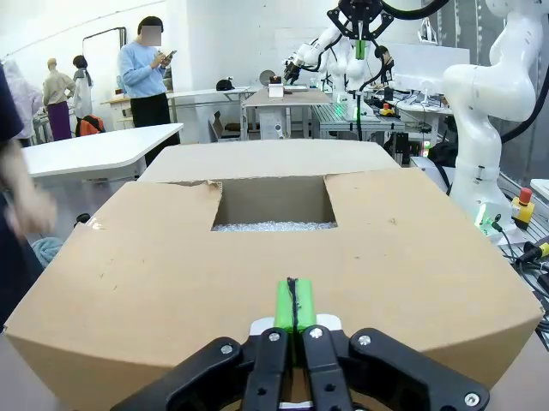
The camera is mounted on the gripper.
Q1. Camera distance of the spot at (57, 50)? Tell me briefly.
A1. Looks like 4.00 m.

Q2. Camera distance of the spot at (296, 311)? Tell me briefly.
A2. Looks like 0.13 m.

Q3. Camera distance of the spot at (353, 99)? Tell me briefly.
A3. Looks like 2.48 m.

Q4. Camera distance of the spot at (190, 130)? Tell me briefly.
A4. Looks like 3.75 m.

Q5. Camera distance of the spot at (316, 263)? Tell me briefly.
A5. Looks like 0.20 m.

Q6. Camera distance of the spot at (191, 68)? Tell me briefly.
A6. Looks like 3.60 m.

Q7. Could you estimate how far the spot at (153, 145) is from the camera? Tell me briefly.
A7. It's 1.04 m away.

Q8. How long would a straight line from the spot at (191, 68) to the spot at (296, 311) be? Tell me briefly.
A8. ~4.08 m

